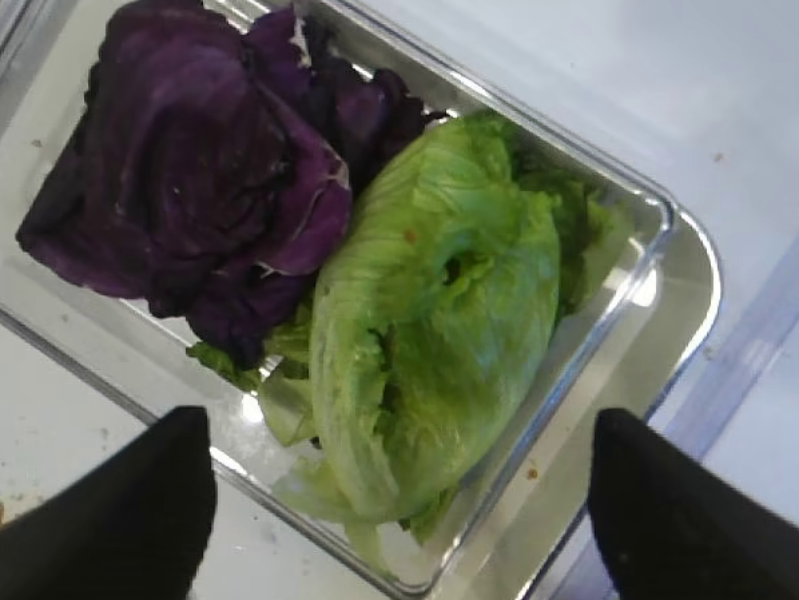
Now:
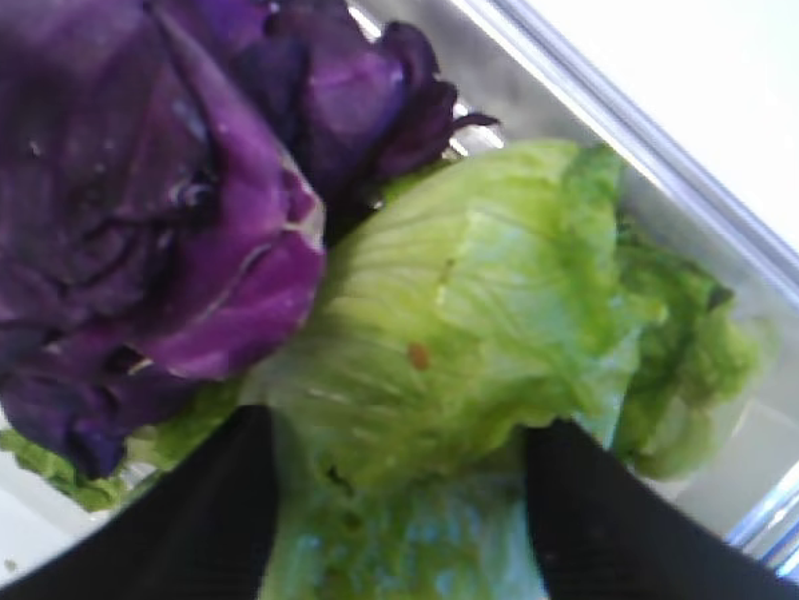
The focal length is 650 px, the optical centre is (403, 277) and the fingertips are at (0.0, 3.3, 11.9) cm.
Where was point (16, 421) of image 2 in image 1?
[200, 333]
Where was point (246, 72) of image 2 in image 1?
[302, 107]
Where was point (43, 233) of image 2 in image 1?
[211, 204]
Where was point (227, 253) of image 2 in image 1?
[302, 197]
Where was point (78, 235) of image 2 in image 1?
[228, 200]
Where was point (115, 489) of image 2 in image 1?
[257, 378]
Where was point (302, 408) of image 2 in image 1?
[351, 289]
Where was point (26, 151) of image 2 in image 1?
[199, 164]
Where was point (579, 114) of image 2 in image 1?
[488, 104]
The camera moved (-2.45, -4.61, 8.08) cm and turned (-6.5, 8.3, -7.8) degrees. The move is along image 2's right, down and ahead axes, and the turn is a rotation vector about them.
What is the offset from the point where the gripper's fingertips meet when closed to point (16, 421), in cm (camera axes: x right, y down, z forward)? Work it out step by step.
In image 1: (200, 333)
Lens distortion: small
Without the rotation = (200, 333) rotated by (6.5, -8.3, 7.8) degrees = (90, 224)
Disparity in y = 224 - 421 = -197 px
Pixels from centre = 224 - 277 = -53 px
Depth = (focal length · move down - pixels from centre · move ahead) / disparity = (650 · (-4.61) - (-53) · 8.08) / (-197) = (-2996.5 - (-428.24)) / (-197) = -2568.26 / (-197) = 13.0 cm
Right of the camera ≈ -7.6 cm
Down from the camera ≈ 2.8 cm
Offset = (right, down, depth) - fingertips = (-7.6, 2.8, 13.0) - (0.0, 3.3, 11.9) = (-7.6, -0.5, 1.1) cm
Between the fingers? no
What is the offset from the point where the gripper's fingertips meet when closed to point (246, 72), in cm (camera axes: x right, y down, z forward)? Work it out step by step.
In image 1: (302, 107)
Lens distortion: small
Without the rotation = (302, 107) rotated by (6.5, -8.3, 7.8) degrees = (228, -1)
Disparity in y = -1 - 72 = -73 px
Pixels from centre = -1 - 277 = -278 px
Depth = (focal length · move down - pixels from centre · move ahead) / disparity = (650 · (-4.61) - (-278) · 8.08) / (-73) = (-2996.5 - (-2246.24)) / (-73) = -750.26 / (-73) = 10.3 cm
Right of the camera = (x - centre x) · depth / focal length = (246 - 403) · 10.3 / 650 = -2.5 cm
Down from the camera = (y - centre y) · depth / focal length = (72 - 277) · 10.3 / 650 = -3.2 cm
Offset = (right, down, depth) - fingertips = (-2.5, -3.2, 10.3) - (0.0, 3.3, 11.9) = (-2.5, -6.5, -1.6) cm
Between the fingers? no
